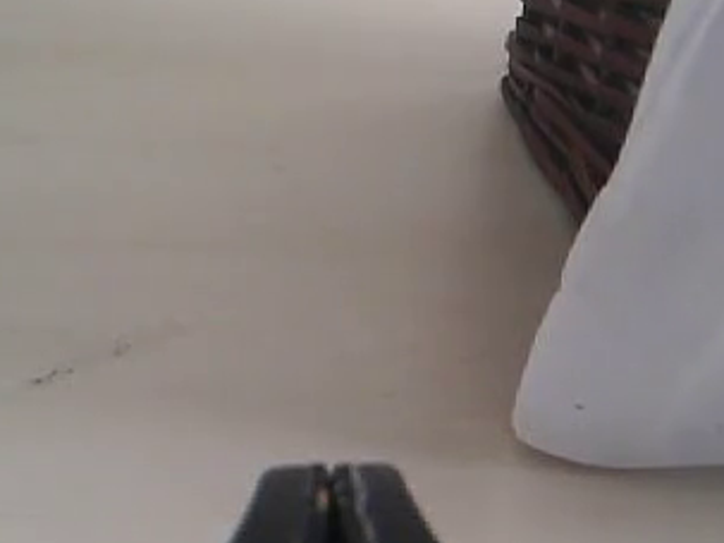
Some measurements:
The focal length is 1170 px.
<question>which one is more distant the point at <264, 80> or the point at <598, 393></question>
<answer>the point at <264, 80></answer>
<question>How far away from the viewer does the point at <545, 374> sit? No need to be exact. Write numbers in words.</question>
<answer>thirty-five centimetres</answer>
<question>please estimate depth for the point at <146, 39>
No need to be exact. Write numbers in words.</question>
<answer>fifty-six centimetres</answer>
<question>Estimate depth: the point at <684, 206>. No need to be exact. Write numbers in words.</question>
<answer>thirty-one centimetres</answer>
<question>How far does the point at <287, 376> lie from the point of view of this shot? No need to be exact. Write numbers in words.</question>
<answer>thirty-eight centimetres</answer>
<question>How much distance separates the camera from the point at <467, 419>? No need to be exact. Write numbers in words.</question>
<answer>thirty-eight centimetres</answer>
